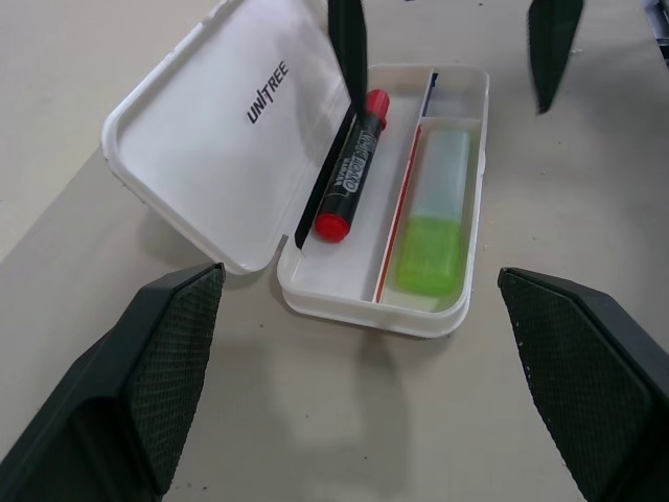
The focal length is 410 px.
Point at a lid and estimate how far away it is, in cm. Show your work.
Position in the image: (222, 138)
Endpoints: (174, 51), (317, 173)
Span in the image = √((317 - 174)² + (173 - 51)²) = 188 px
Real span ≈ 9.3 cm
Distance from the camera = focal length × real span / span in the image = 410 × 9.3 / 188 = 20.3 cm
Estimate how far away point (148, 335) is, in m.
0.065
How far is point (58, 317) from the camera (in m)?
0.215
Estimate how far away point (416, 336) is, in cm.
17.9
